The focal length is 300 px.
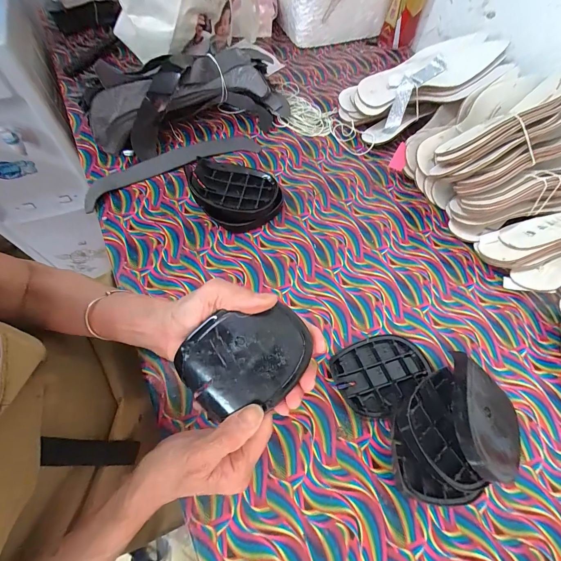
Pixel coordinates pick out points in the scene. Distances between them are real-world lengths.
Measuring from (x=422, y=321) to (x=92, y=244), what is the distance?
0.952 meters

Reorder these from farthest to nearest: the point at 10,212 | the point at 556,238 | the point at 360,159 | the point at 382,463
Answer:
the point at 10,212 > the point at 360,159 > the point at 556,238 > the point at 382,463

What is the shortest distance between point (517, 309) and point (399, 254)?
17.5 cm

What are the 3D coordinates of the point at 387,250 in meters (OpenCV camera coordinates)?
(0.160, -0.045, 0.450)

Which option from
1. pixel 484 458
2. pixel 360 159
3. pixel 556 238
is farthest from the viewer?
pixel 360 159

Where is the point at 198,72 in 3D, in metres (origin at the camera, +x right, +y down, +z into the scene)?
(-0.135, -0.341, 0.495)

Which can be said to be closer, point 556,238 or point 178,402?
point 178,402

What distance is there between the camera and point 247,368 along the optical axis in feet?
0.834

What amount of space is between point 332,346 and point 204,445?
0.194 m

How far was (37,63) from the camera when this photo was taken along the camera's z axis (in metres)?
0.575

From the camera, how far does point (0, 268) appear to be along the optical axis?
0.319 m

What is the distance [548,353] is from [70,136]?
3.039ft

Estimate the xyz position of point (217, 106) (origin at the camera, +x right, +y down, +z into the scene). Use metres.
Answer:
(-0.119, -0.326, 0.566)

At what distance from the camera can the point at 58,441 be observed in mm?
317

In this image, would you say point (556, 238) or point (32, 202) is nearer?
point (556, 238)

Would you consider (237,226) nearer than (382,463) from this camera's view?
No

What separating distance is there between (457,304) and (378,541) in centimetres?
29.4

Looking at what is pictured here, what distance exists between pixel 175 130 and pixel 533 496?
27.89 inches

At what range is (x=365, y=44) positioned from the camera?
0.761 meters

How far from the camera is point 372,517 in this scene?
0.991ft

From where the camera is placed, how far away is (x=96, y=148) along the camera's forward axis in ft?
1.686

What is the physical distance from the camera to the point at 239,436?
9.14 inches

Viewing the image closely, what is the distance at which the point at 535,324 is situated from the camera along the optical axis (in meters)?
0.411
